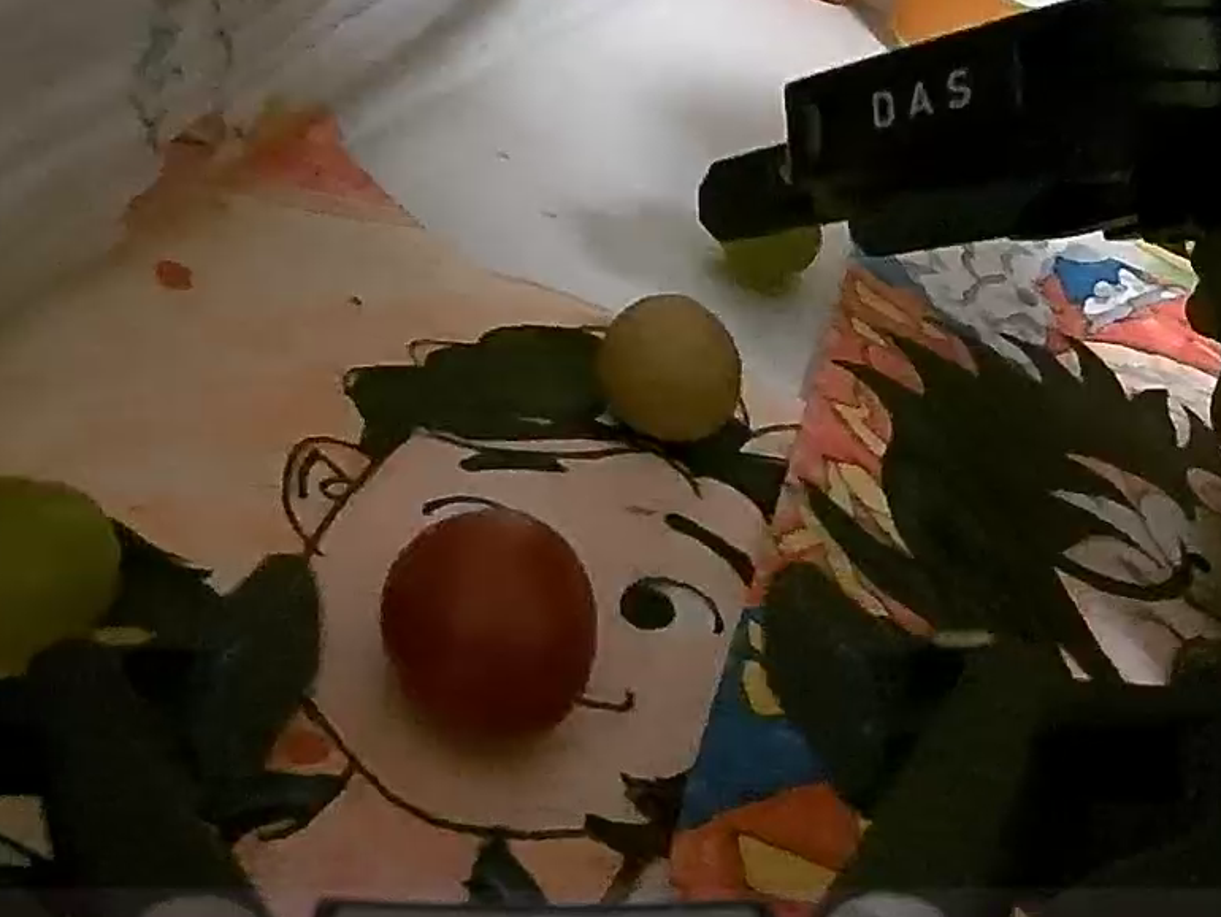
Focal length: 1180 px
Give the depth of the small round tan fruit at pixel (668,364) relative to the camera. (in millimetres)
Around 221 millimetres.
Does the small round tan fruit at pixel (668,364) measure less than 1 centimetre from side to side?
no
